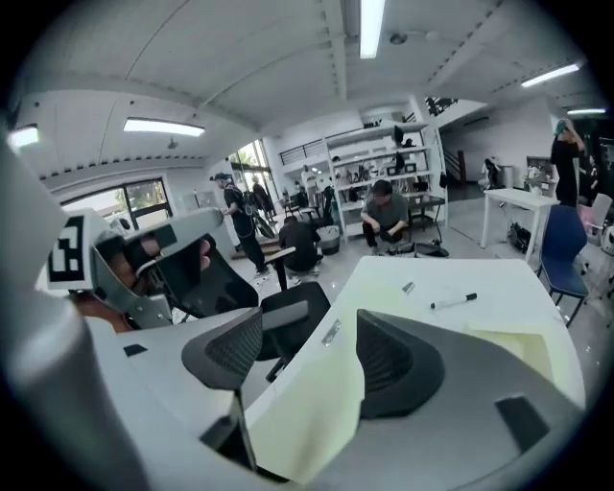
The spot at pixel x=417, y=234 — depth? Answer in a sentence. The depth of the spot at pixel x=417, y=234 is 212.1 cm.
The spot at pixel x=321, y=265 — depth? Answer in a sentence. The depth of the spot at pixel x=321, y=265 is 216.7 cm.
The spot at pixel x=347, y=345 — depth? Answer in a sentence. The depth of the spot at pixel x=347, y=345 is 29.1 cm.
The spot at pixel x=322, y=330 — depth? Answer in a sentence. The depth of the spot at pixel x=322, y=330 is 35.2 cm.
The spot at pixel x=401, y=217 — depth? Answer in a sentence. The depth of the spot at pixel x=401, y=217 is 153.2 cm.
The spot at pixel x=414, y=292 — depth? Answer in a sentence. The depth of the spot at pixel x=414, y=292 is 36.2 cm.
